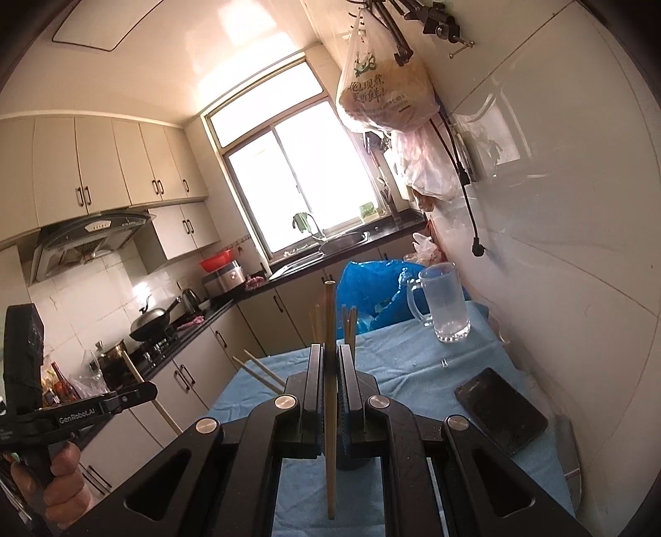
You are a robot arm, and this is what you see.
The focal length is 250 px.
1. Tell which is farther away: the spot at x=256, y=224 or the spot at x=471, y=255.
Probably the spot at x=256, y=224.
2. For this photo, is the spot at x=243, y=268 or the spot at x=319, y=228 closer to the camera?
The spot at x=319, y=228 is in front.
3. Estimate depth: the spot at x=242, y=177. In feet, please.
7.0 ft, roughly.
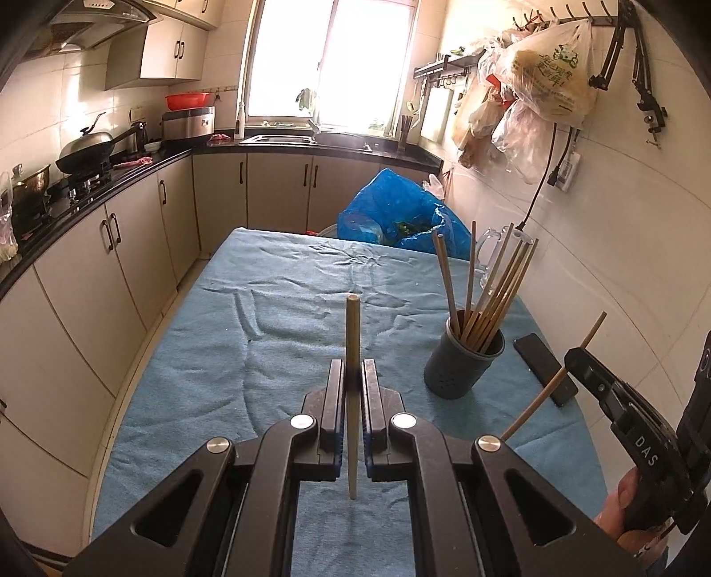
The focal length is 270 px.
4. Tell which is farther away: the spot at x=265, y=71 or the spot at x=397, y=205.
Probably the spot at x=265, y=71.
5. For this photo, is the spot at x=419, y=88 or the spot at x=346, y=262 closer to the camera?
The spot at x=346, y=262 is in front.
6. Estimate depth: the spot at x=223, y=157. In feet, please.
4.1 ft, roughly.
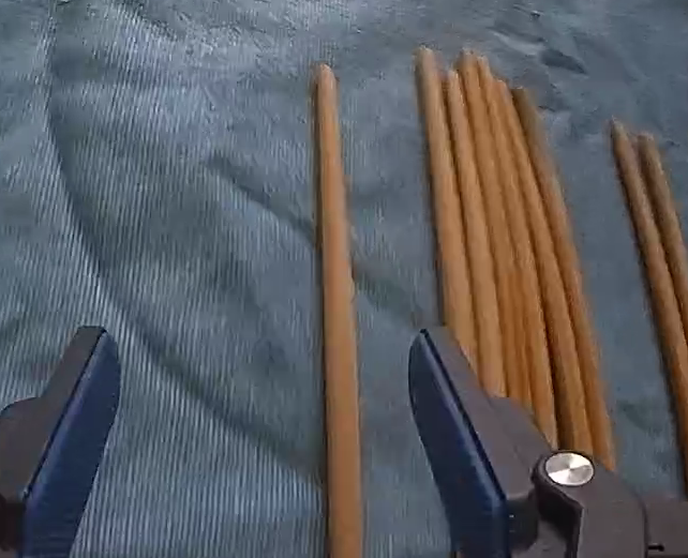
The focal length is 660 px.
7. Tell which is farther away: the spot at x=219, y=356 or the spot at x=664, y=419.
Probably the spot at x=664, y=419.
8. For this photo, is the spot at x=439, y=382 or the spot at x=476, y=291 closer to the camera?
The spot at x=439, y=382 is in front.
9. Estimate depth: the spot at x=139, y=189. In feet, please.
0.5 ft, roughly.
